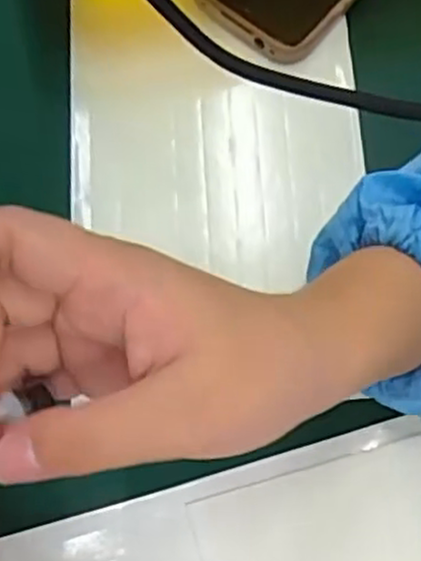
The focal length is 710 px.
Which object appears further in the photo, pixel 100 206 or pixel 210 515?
pixel 100 206

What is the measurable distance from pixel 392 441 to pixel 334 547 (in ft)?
0.19

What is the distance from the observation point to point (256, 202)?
389 millimetres

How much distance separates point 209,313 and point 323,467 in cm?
13.5

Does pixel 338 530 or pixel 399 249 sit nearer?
pixel 399 249

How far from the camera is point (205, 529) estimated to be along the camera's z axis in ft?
1.04

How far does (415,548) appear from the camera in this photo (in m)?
0.32

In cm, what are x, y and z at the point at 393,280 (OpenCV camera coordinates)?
(7.1, 0.1, 28.0)

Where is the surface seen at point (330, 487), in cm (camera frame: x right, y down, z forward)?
(5.8, 9.9, 32.9)

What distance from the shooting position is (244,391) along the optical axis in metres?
0.23

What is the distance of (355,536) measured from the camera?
32.2cm

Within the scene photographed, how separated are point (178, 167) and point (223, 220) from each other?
0.04 m

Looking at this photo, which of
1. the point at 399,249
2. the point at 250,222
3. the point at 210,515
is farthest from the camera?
the point at 250,222

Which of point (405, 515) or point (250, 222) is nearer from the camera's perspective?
point (405, 515)

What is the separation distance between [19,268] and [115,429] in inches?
2.36

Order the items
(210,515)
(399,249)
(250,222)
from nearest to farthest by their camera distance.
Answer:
(399,249)
(210,515)
(250,222)

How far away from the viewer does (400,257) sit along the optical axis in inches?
11.27

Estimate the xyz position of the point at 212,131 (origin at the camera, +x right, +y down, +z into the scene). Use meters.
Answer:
(0.001, -0.077, 0.396)

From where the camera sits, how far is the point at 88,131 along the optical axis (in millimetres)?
392

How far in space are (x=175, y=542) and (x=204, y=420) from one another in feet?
0.38

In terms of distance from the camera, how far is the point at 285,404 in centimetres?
24.5

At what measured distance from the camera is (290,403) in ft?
0.81

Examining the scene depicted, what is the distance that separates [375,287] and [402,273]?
0.01 meters
